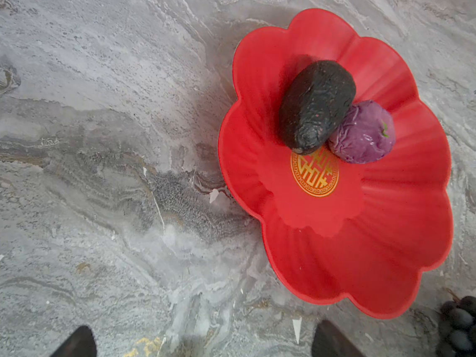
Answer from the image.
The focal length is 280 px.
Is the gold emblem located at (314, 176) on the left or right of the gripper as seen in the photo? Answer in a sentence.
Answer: In this image, the gold emblem located at (314, 176) sits on the gripper's right.
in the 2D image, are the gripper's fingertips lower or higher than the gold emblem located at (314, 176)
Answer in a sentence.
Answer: The gripper's fingertips are lower in the 2D image.
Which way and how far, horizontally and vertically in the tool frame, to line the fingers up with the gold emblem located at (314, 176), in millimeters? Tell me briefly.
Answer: Move 110 mm to the right and 39 mm down.
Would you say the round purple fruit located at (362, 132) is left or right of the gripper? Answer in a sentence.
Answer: Measured against the claw, the round purple fruit located at (362, 132) lies right.
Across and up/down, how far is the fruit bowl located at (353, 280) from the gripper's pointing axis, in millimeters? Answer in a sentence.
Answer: The gripper should go 125 mm to the right and 92 mm down.
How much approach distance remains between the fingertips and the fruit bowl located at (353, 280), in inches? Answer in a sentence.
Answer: Depth-wise, along the approach, the fruit bowl located at (353, 280) lies in front of the fingers by 4.4 in.
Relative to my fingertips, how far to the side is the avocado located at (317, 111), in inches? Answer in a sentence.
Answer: Relative to the jaws, the side-to-side position of the avocado located at (317, 111) is 3.7 in to the right.
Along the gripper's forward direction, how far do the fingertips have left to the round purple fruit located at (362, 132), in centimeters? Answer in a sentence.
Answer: In the gripper's forward direction, the gap from the tips to the round purple fruit located at (362, 132) measures 17.6 cm.
